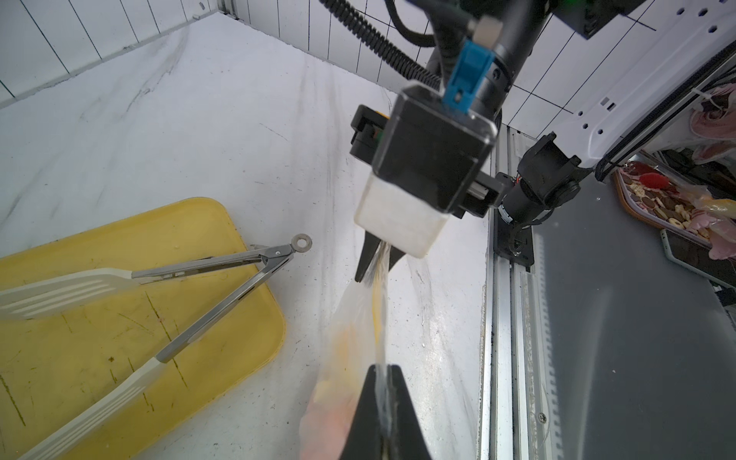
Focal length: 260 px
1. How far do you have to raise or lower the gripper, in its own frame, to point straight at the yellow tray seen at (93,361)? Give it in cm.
11 down
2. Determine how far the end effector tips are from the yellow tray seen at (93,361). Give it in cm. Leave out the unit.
29
